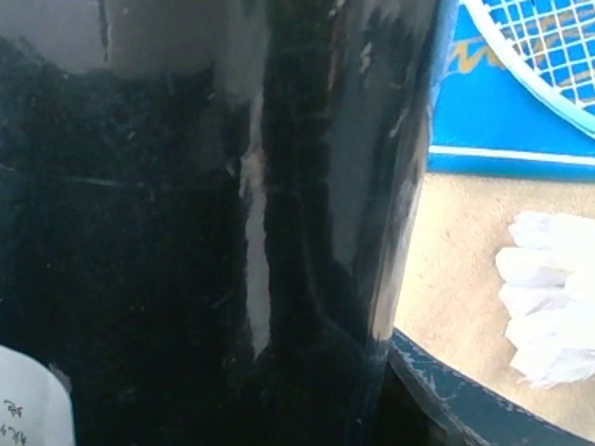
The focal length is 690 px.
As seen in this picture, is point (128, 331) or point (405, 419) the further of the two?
point (405, 419)

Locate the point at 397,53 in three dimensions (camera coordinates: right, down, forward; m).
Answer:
(0.010, -0.017, 0.068)

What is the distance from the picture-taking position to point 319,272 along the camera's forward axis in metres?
0.074

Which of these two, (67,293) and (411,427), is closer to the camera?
(67,293)

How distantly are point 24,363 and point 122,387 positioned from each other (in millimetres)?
11

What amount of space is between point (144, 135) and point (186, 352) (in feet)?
0.080

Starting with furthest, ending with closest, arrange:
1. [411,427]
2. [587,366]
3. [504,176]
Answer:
1. [504,176]
2. [587,366]
3. [411,427]

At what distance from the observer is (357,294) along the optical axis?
81 millimetres

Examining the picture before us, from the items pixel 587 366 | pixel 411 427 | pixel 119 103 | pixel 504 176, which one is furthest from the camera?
pixel 504 176

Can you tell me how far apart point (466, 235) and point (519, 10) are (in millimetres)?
101

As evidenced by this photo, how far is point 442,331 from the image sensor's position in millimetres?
305

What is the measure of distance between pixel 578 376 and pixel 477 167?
0.098m

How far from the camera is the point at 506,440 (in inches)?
3.36

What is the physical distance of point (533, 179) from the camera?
1.008 ft

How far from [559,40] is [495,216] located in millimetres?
79

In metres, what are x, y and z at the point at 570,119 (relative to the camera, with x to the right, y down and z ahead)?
(0.110, -0.042, 0.290)

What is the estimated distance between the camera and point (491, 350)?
0.298 meters

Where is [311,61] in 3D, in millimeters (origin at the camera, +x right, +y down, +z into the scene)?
(1, -14, 62)

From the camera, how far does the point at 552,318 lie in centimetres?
25.1

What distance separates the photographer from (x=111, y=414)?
0.243 ft

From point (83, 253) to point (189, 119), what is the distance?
1.7 centimetres

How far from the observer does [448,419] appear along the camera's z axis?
0.306 feet

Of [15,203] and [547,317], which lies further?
[547,317]
